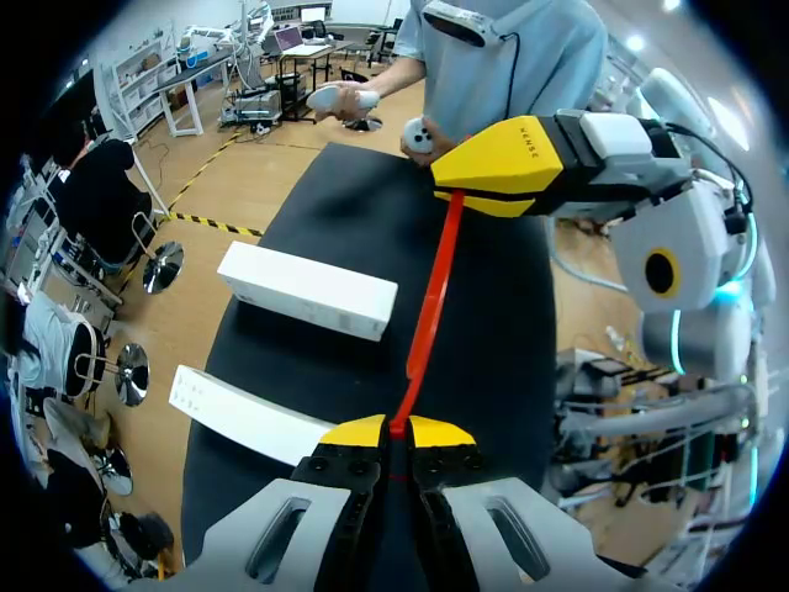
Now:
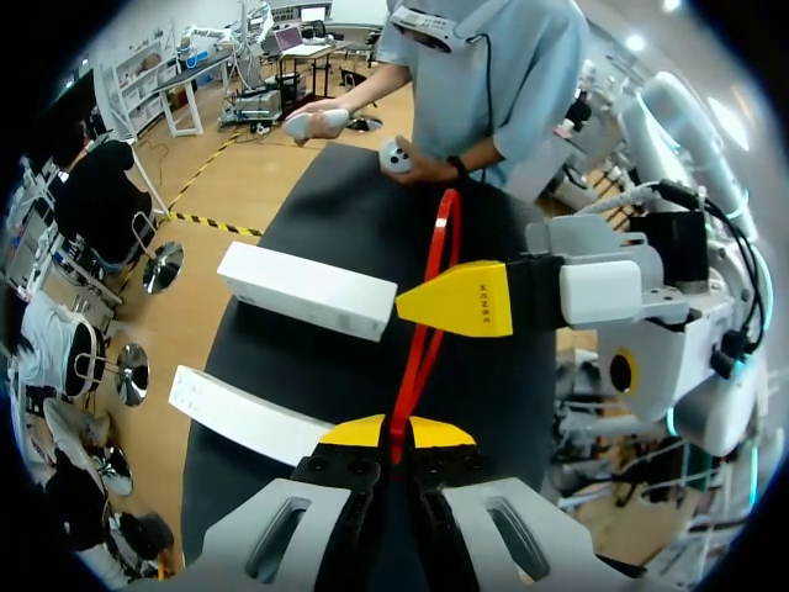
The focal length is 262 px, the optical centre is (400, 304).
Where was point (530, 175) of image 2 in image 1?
hidden
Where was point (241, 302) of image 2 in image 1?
[241, 302]
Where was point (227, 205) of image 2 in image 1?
[227, 205]
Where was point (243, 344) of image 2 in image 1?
[244, 344]
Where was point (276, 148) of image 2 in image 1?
[276, 148]
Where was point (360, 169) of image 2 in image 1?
[361, 169]
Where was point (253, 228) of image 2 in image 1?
[253, 228]
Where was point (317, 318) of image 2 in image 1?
[318, 318]
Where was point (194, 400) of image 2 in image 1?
[194, 400]
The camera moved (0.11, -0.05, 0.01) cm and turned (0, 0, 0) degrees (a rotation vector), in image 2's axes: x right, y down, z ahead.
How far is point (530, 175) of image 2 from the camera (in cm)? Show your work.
In image 1: hidden, so can't triangulate
Depth by eye ≈ 146.4 cm
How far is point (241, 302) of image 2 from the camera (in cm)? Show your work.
In image 1: (241, 302)
Lens distortion: too large to triangulate
Depth by eye ≈ 42.6 cm
